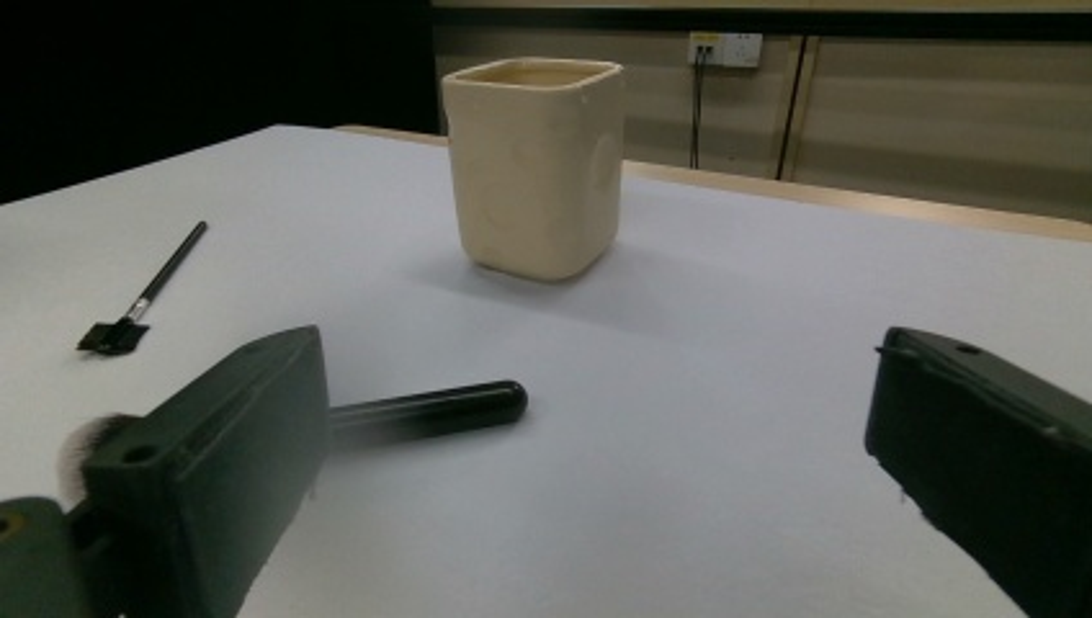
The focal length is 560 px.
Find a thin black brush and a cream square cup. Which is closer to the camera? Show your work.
Thin black brush: at (140, 307), depth ~ 31.3 cm
Cream square cup: at (536, 166), depth ~ 28.0 cm
Comparison: 28.0 < 31.3
Closer to the camera: cream square cup
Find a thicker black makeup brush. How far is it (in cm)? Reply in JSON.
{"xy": [426, 413], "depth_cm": 21.7}
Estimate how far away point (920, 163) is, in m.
1.294
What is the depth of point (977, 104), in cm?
119.3
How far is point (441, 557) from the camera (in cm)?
17.7
